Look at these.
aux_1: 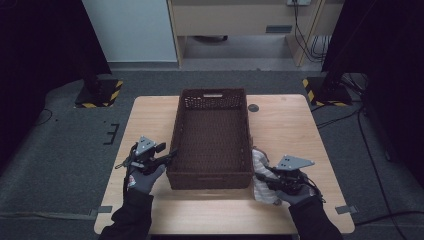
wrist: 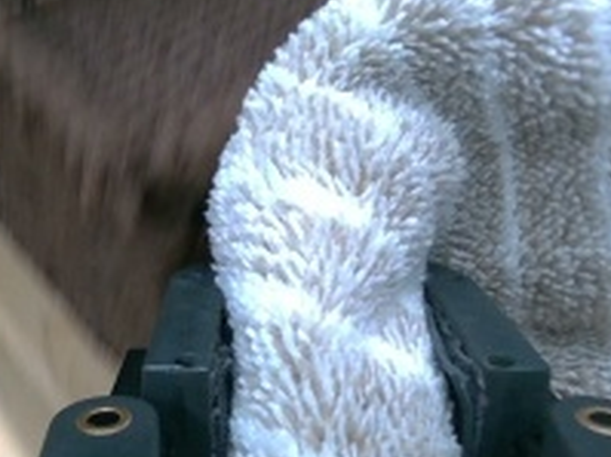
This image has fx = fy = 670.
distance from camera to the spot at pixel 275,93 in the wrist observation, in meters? 0.096
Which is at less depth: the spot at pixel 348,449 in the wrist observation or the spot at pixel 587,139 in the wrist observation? spot at pixel 348,449 in the wrist observation
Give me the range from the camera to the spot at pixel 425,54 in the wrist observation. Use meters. 0.095
